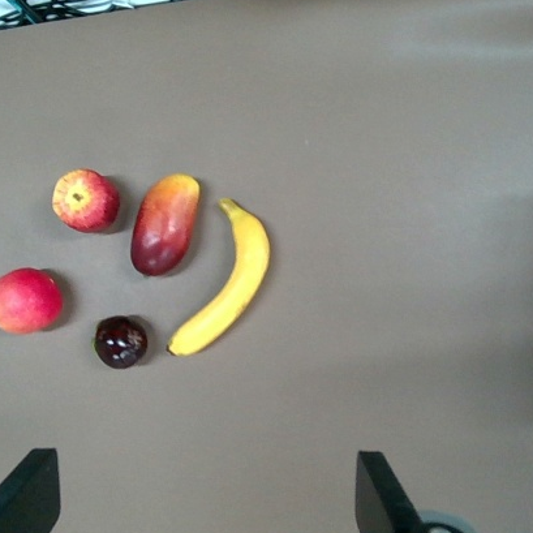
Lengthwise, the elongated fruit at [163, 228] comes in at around 12 cm.
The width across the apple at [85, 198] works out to 7 cm.
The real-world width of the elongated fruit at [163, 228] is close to 6 cm.
